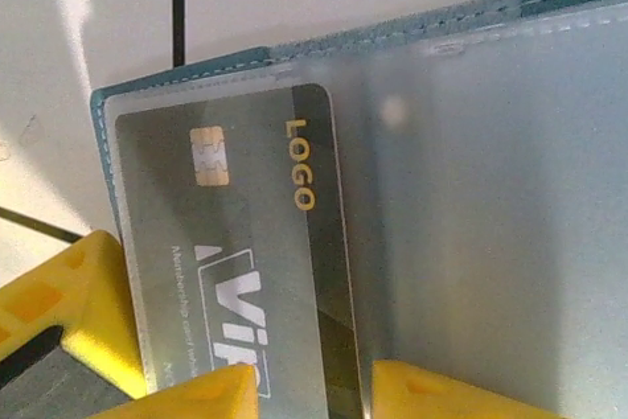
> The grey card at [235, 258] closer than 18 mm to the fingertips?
nope
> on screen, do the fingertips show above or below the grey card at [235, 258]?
below
